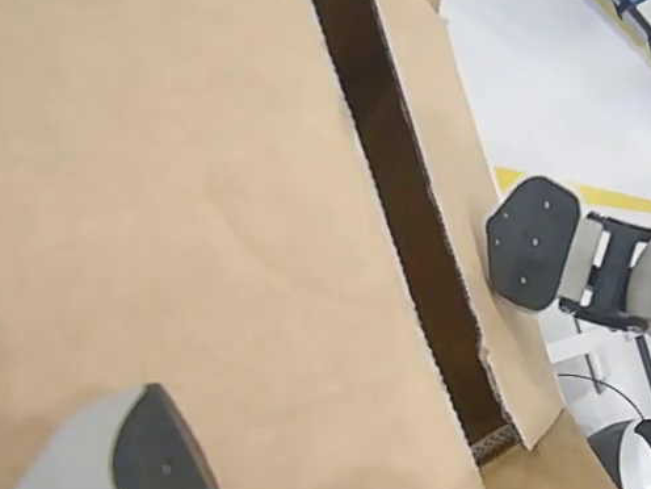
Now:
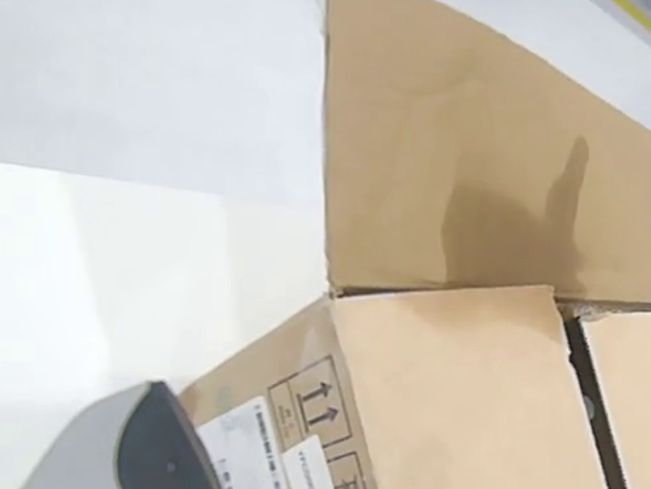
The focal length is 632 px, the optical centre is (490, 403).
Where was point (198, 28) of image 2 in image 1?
out of view
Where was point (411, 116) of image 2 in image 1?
out of view
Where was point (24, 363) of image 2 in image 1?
out of view
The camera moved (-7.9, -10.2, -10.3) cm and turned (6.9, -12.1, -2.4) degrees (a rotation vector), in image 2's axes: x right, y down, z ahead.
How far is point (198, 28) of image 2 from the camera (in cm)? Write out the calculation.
Match in image 1: out of view, so can't triangulate
Depth: about 119.2 cm
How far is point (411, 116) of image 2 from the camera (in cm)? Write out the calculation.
Match in image 1: out of view, so can't triangulate
Depth: about 25.4 cm
